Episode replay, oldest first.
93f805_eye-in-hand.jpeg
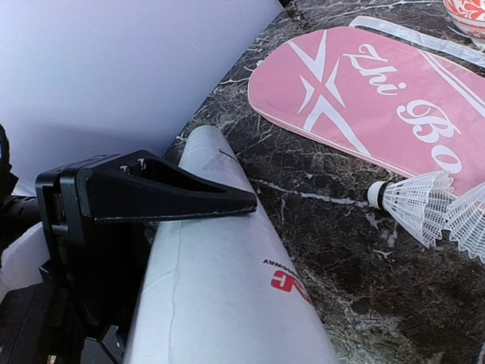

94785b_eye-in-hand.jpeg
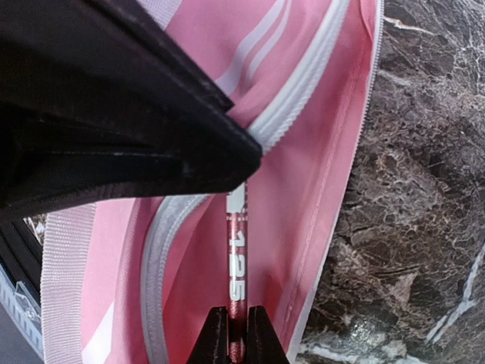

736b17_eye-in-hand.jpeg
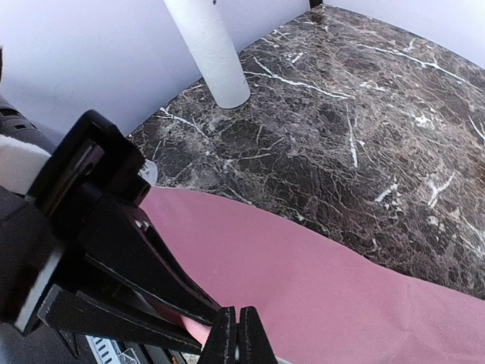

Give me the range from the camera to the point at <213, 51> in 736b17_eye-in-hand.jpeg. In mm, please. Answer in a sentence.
The camera is separated from the point at <213, 51> in 736b17_eye-in-hand.jpeg by 347 millimetres.
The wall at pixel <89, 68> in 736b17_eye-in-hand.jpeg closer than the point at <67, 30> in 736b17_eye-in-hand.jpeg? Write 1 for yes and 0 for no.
0
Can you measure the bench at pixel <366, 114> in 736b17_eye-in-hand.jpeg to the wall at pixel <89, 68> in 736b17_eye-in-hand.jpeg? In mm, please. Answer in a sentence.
A string stretched from the bench at pixel <366, 114> in 736b17_eye-in-hand.jpeg to the wall at pixel <89, 68> in 736b17_eye-in-hand.jpeg would measure 487 millimetres.
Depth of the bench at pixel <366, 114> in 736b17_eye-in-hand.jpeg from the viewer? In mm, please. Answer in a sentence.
From where the picture was taken, the bench at pixel <366, 114> in 736b17_eye-in-hand.jpeg is about 362 millimetres away.
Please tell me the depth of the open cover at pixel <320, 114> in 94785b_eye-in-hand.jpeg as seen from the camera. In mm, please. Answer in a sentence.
The estimated depth of the open cover at pixel <320, 114> in 94785b_eye-in-hand.jpeg from the camera is 108 millimetres.
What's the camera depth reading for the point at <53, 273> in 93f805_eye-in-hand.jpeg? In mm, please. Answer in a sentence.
Seen from the camera, the point at <53, 273> in 93f805_eye-in-hand.jpeg lies at a depth of 96 millimetres.
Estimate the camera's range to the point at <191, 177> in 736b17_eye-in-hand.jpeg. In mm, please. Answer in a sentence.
Measured from the camera, the point at <191, 177> in 736b17_eye-in-hand.jpeg is 391 millimetres away.
